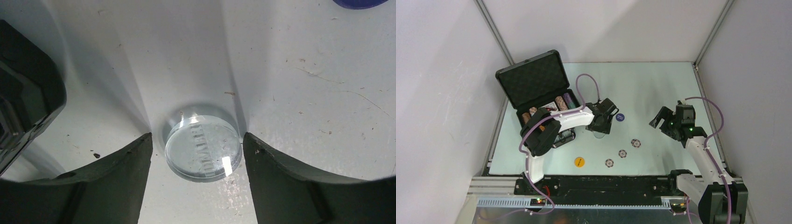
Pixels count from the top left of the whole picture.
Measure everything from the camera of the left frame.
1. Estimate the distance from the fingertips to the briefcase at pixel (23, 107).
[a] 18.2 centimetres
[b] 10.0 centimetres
b
